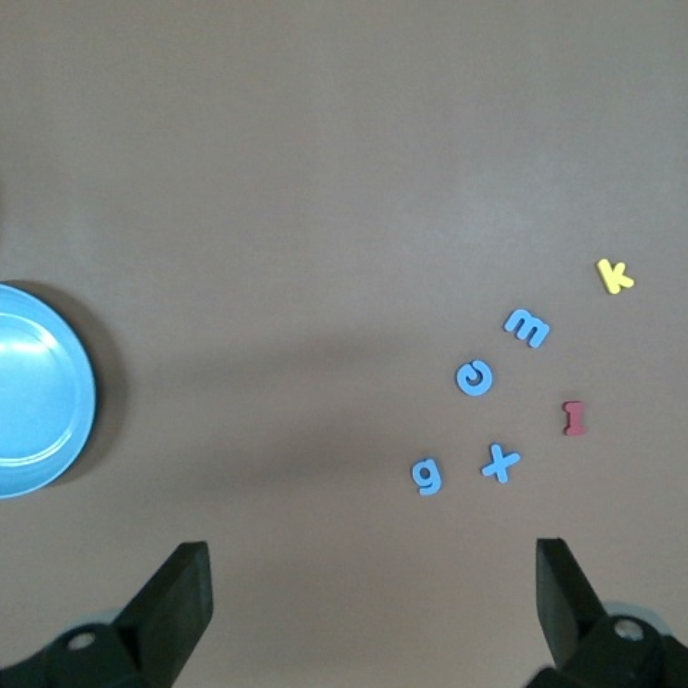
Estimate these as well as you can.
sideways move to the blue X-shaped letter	right: 3.9 inches
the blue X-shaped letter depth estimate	20.4 inches
